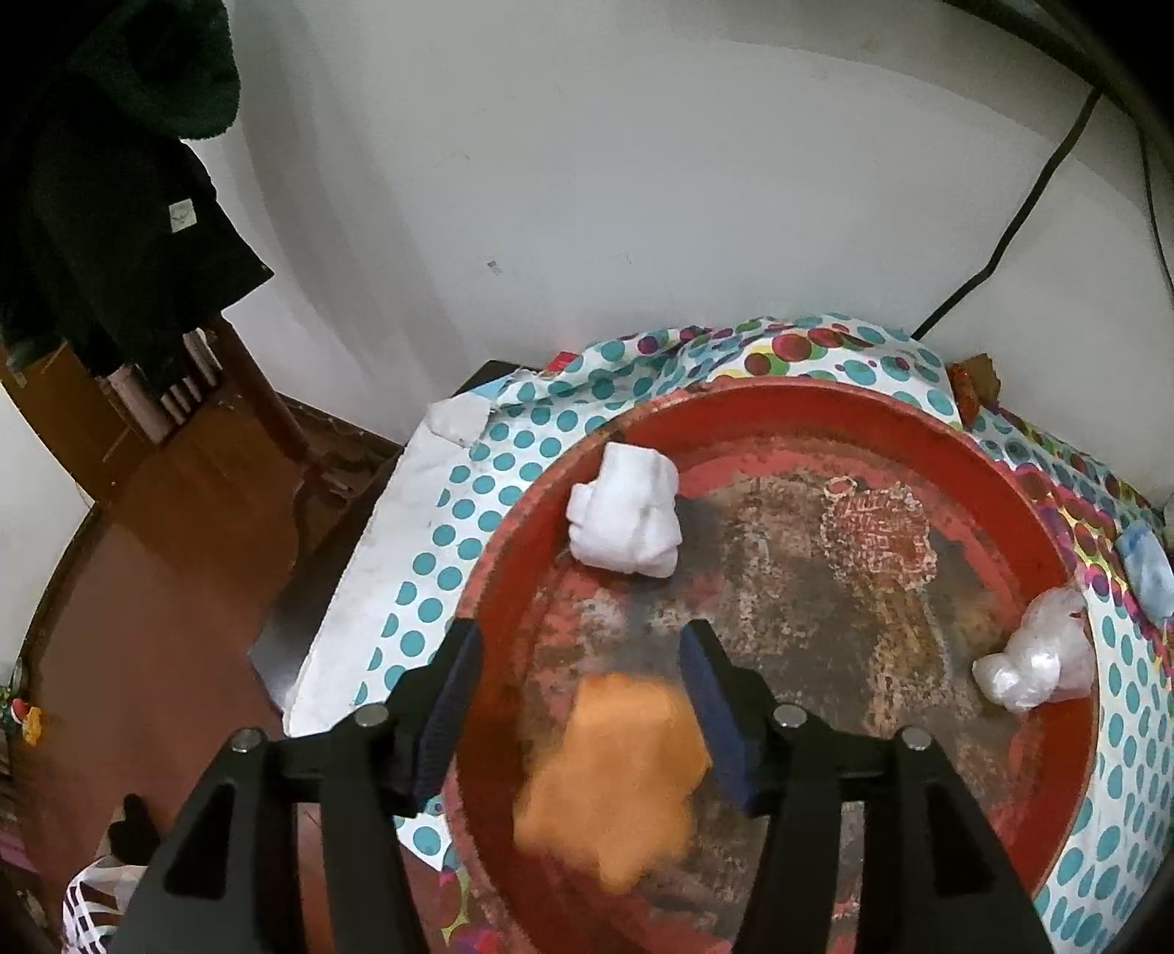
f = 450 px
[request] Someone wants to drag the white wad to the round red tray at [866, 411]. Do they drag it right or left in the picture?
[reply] right
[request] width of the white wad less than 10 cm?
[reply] yep
